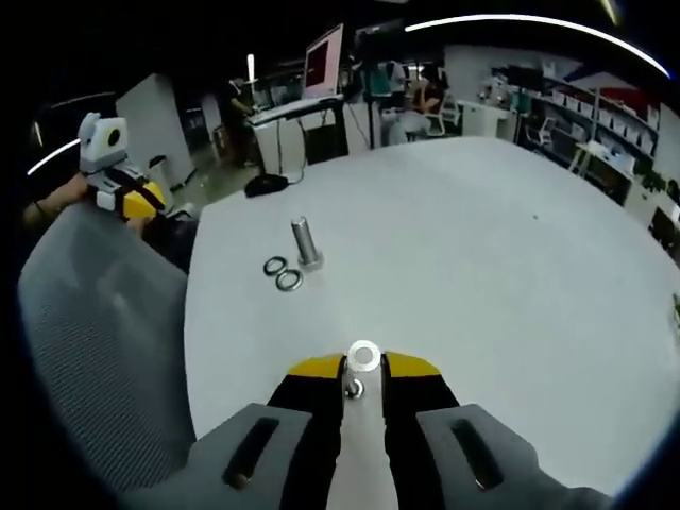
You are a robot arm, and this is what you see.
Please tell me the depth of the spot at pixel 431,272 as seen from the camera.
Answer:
Approx. 25.9 centimetres
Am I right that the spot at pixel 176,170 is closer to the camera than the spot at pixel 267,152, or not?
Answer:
No
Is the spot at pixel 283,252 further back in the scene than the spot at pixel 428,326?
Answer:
Yes
